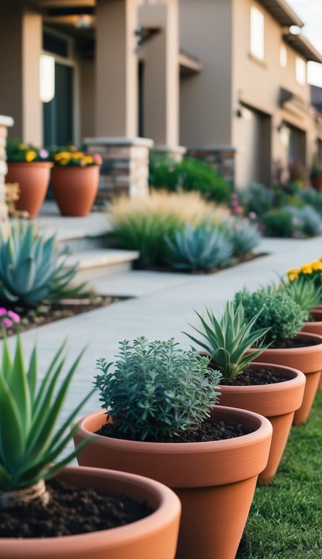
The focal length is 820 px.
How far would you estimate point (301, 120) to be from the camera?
28783 millimetres

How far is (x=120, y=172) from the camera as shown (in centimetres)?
1287

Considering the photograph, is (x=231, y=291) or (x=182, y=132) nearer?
(x=231, y=291)

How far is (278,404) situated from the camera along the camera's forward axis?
11.6ft

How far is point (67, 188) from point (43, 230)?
3129mm

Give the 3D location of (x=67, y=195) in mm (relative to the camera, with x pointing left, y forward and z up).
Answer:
(1340, 11729, 1192)

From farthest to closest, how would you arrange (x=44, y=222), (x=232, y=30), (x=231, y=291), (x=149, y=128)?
1. (x=232, y=30)
2. (x=149, y=128)
3. (x=44, y=222)
4. (x=231, y=291)

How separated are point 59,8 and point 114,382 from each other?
41.7 ft

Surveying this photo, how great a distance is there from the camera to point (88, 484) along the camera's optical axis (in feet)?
7.97

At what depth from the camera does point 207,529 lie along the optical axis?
2.71 metres

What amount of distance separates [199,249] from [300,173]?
1403cm

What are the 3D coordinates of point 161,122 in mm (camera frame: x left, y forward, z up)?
(-5, 15274, 2931)

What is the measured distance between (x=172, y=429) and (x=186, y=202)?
31.1 feet

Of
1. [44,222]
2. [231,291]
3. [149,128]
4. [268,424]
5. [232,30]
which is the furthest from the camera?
[232,30]

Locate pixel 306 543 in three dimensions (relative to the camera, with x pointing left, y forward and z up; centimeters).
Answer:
(-55, 312, -100)

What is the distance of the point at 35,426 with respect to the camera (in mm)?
2108

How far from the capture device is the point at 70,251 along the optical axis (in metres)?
8.08

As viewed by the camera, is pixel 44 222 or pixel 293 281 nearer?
pixel 293 281

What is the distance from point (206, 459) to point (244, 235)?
1029 centimetres

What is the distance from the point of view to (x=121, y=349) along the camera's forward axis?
304 centimetres

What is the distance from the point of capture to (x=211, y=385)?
2.97m

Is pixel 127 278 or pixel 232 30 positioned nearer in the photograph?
pixel 127 278

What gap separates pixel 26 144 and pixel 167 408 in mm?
9295
